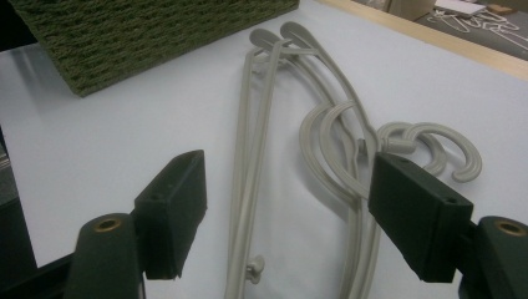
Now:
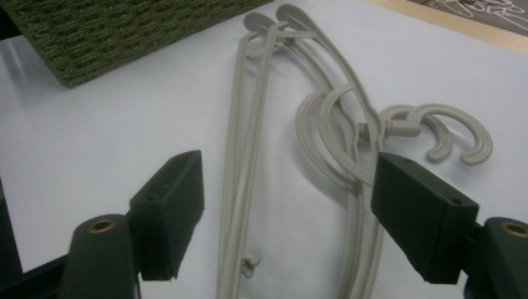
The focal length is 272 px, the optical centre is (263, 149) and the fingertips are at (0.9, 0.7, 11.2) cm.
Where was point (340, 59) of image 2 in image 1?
[341, 76]
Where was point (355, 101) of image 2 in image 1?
[354, 118]
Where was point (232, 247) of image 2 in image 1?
[237, 254]
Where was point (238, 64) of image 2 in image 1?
[244, 78]
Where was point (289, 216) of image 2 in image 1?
[292, 226]
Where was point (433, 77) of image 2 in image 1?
[429, 97]
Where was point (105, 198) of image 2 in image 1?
[115, 203]
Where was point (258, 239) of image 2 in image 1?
[262, 248]
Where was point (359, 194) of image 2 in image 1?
[358, 209]
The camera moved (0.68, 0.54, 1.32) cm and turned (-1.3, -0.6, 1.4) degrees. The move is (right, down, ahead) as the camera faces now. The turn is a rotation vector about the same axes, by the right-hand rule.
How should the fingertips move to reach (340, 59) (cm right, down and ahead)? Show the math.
Same point in image 1: (341, 76)
Lens distortion: small
With the camera's turn undone = (341, 76) rotated by (1.3, 0.6, -1.4) degrees = (343, 67)
Shift in y = 67 - 59 = 8 px, too small to triangulate
Depth by eye ≈ 29.7 cm
Right of the camera = (x - centre x) * depth / focal length = (340 - 263) * 29.7 / 272 = 8.4 cm
Down from the camera = (y - centre y) * depth / focal length = (59 - 149) * 29.7 / 272 = -9.8 cm
From the fingertips = (right, down, depth) - fingertips = (8.4, -9.8, 29.7) - (0.9, 0.7, 11.2) = (7.5, -10.5, 18.5) cm
Between the fingers? no
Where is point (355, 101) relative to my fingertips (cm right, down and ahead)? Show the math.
Same point in image 1: (354, 118)
Lens distortion: small
With the camera's turn undone = (354, 118) rotated by (1.3, 0.6, -1.4) degrees = (357, 109)
Shift in y = 109 - 101 = 8 px, too small to triangulate
Depth by eye ≈ 27.1 cm
Right of the camera = (x - centre x) * depth / focal length = (355 - 263) * 27.1 / 272 = 9.2 cm
Down from the camera = (y - centre y) * depth / focal length = (101 - 149) * 27.1 / 272 = -4.8 cm
From the fingertips = (right, down, depth) - fingertips = (9.2, -4.8, 27.1) - (0.9, 0.7, 11.2) = (8.3, -5.5, 15.9) cm
Between the fingers? no
